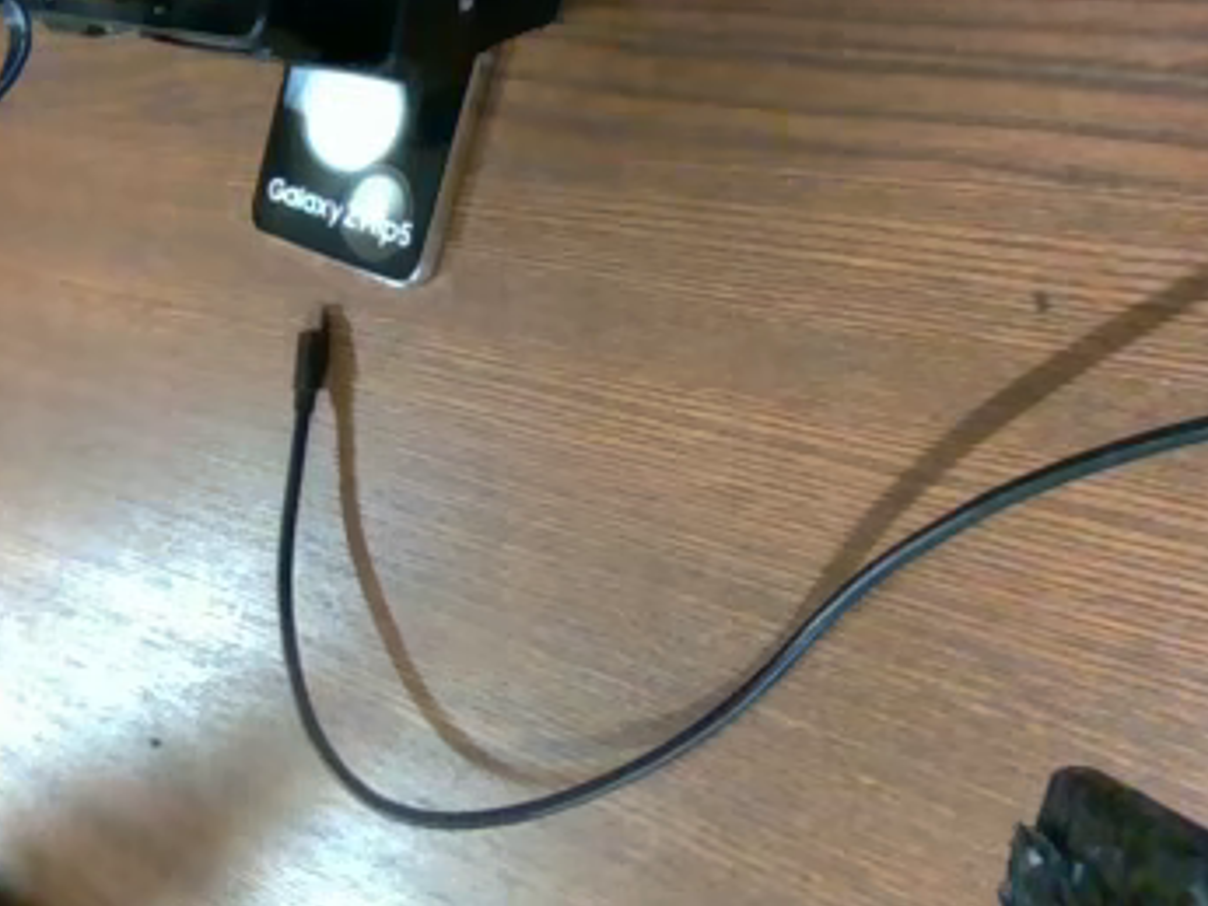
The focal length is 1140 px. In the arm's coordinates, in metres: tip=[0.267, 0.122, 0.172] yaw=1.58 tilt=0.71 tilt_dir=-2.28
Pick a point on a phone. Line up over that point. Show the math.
Phone: at (362, 141)
Where the gripper would land: (960, 572)
Offset right in the picture ≈ -0.163 m
Offset up in the picture ≈ 0.115 m
Picture right, in the arm's axes = (cos(yaw), sin(yaw)) = (cos(1.58), sin(1.58)) = (-0.009, 1.000)
Picture up, in the arm's axes = (-sin(yaw), cos(yaw)) = (-1.000, -0.009)
Move = offset right × picture right + offset up × picture up = -0.163 × (-0.009, 1.000) + 0.115 × (-1.000, -0.009) = (-0.114, -0.164) m
Goal = tip + move = (0.267, 0.122) + (-0.114, -0.164) = (0.153, -0.042) m
Distance to move = √((-0.114)² + (-0.164)²) = 0.200 m
Lined up before the move (within 0.02 m)? 0.200 ≥ 0.02, so no
